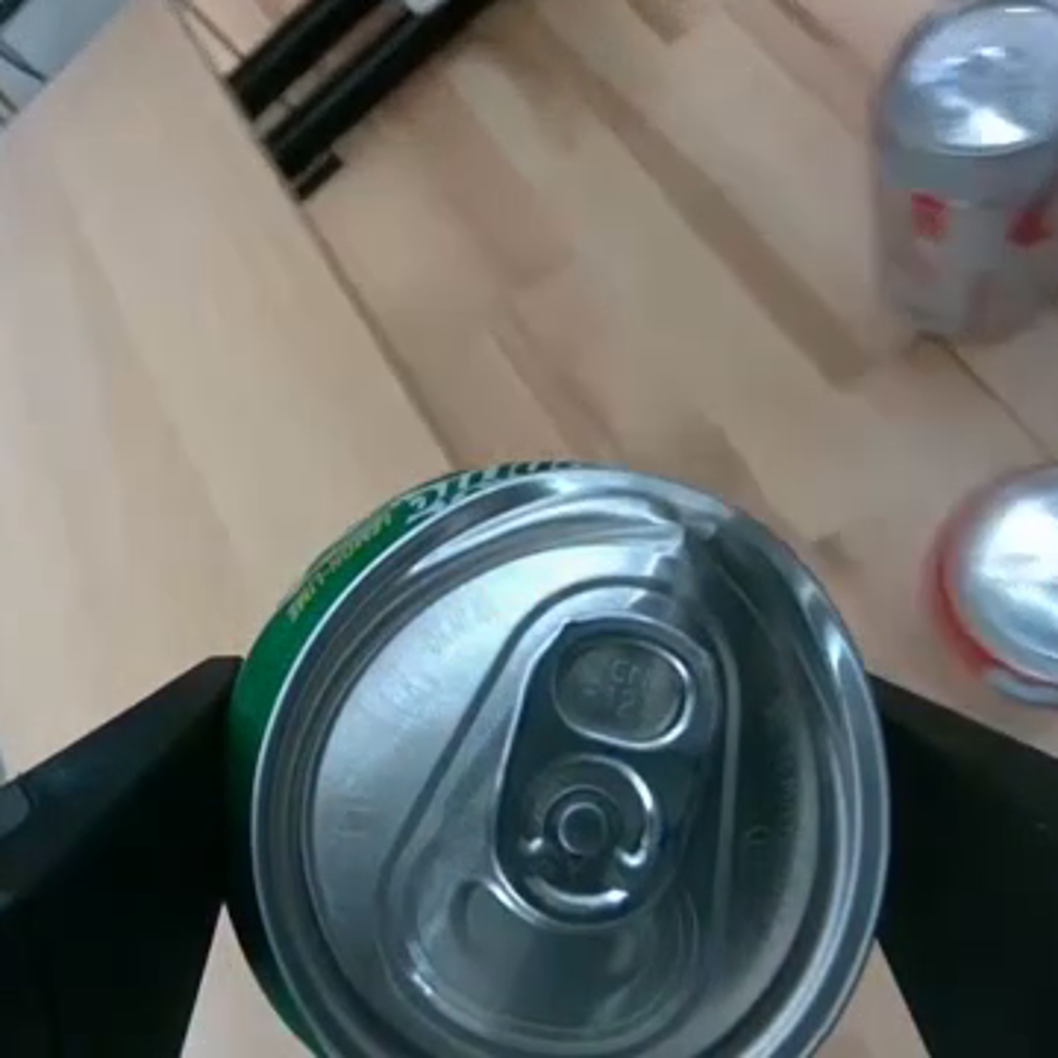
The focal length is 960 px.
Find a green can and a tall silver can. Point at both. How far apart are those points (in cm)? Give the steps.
Green can: pixel (562, 750), depth ≈ 7.8 cm
Tall silver can: pixel (1000, 98), depth ≈ 25.8 cm
Difference in the image plane ≈ 19.7 cm
Depth difference = 25.8 − 7.8 = 18.0 cm
Distance = √(difference in the image plane² + depth difference²) = √(19.7² + 18.0²) = 26.7 cm
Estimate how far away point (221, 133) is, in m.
0.347
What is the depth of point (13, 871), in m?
0.060
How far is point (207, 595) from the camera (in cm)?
31.0
